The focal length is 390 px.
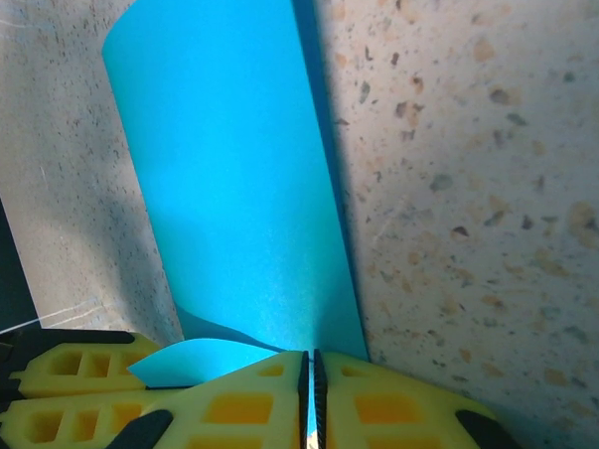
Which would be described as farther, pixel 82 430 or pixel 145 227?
pixel 145 227

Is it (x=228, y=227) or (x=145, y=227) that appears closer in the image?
(x=228, y=227)

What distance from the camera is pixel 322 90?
7.4 cm

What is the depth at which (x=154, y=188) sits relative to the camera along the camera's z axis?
0.14m

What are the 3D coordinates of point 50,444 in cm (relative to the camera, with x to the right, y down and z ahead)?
(-7.5, 6.6, 11.7)

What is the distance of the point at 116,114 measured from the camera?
0.15 m

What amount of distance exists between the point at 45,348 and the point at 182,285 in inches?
2.16

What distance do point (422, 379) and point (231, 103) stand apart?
0.07 metres

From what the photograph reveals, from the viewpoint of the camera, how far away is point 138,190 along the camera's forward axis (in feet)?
0.51

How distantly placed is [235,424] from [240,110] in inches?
2.64

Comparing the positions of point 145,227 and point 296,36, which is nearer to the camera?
point 296,36

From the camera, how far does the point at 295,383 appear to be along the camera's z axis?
0.238ft

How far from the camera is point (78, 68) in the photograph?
172 mm

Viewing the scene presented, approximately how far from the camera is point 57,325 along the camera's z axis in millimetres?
445

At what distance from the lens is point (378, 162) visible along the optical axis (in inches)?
2.71

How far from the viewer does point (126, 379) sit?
0.14 meters

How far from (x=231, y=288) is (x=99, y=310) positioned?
187mm

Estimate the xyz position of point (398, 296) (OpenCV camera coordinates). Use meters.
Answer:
(0.019, 0.014, 0.073)

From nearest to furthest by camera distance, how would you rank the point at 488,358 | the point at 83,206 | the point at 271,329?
the point at 488,358 < the point at 271,329 < the point at 83,206

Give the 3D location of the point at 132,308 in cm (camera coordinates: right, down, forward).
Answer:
(-8.7, 4.4, 20.4)

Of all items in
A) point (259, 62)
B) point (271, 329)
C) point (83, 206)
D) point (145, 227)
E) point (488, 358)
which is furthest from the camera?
point (83, 206)

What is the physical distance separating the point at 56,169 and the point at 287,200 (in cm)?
22.8

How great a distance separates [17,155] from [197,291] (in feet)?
1.03
